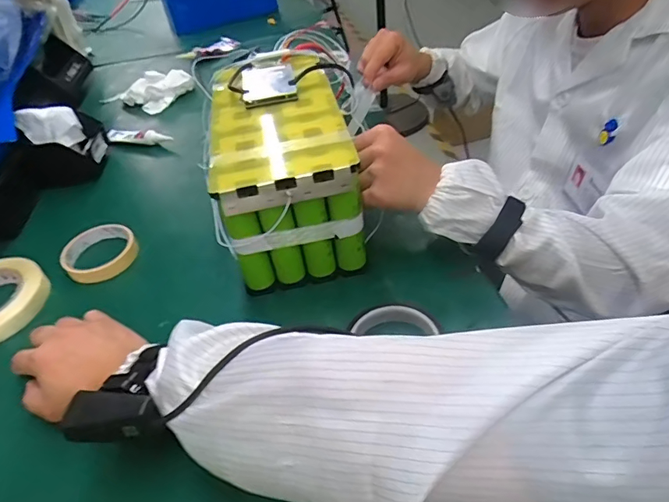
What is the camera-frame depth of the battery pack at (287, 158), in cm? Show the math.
Edge pixels: (290, 54), (290, 285)
Actual span across the line of sight ≈ 27.7 cm
Apparent span = 285 - 54 = 231 px
Focal length ≈ 460 px
Distance = focal length * actual span / apparent span = 460 * 27.7 / 231 = 55.2 cm
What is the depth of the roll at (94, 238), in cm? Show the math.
Edge pixels: (59, 255), (137, 255)
Actual span across the line of sight ≈ 9.8 cm
Apparent span = 137 - 59 = 78 px
Distance = focal length * actual span / apparent span = 460 * 9.8 / 78 = 57.8 cm
